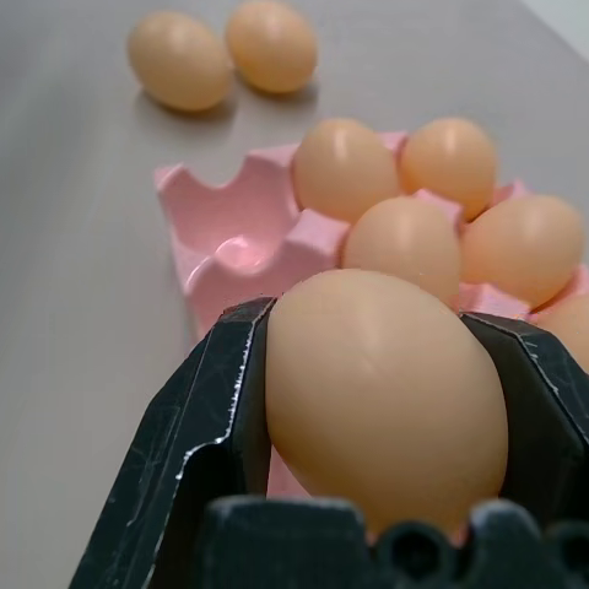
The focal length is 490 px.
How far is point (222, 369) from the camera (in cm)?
6.8
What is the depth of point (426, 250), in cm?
14.5
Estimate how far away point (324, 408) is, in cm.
7.1
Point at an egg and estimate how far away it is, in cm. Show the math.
Pixel: (178, 60)
Edge pixels: (147, 93), (210, 31)
Size in the image = √((210 - 147)² + (93 - 31)²) = 88 px
Real size ≈ 3.9 cm
Distance = focal length · real size / size in the image = 490 · 3.9 / 88 = 21.7 cm
